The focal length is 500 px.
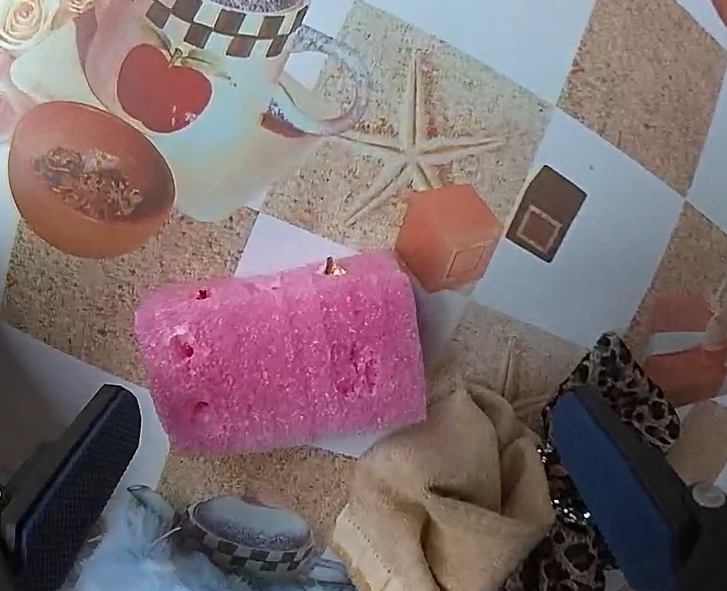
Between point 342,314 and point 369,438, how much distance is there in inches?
2.14

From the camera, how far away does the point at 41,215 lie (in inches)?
4.53

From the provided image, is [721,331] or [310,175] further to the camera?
[721,331]

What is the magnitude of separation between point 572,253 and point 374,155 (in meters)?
0.070

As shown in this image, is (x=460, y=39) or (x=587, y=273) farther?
(x=587, y=273)

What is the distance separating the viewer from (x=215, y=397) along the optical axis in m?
0.119

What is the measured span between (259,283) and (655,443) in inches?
5.97

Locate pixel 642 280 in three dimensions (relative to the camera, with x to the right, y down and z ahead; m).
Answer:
(0.097, -0.003, 0.153)

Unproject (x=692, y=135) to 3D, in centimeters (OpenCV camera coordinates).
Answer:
(11.7, -5.3, 14.0)

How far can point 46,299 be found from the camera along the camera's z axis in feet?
0.402

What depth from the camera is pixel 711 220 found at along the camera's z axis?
152mm

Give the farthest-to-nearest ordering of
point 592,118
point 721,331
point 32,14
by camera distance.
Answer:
1. point 721,331
2. point 592,118
3. point 32,14

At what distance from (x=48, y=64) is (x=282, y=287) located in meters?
0.089

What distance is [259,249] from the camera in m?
0.128

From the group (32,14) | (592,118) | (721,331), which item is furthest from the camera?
(721,331)

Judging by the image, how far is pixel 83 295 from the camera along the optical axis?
124 millimetres

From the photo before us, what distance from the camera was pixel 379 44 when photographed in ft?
0.382

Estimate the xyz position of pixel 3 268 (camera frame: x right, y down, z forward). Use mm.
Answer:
(-105, -5, 117)

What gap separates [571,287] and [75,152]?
15.2 cm

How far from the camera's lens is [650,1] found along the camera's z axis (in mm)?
122

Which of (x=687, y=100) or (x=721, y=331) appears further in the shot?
(x=721, y=331)

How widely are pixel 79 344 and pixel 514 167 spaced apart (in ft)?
0.448

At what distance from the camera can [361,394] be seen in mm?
126
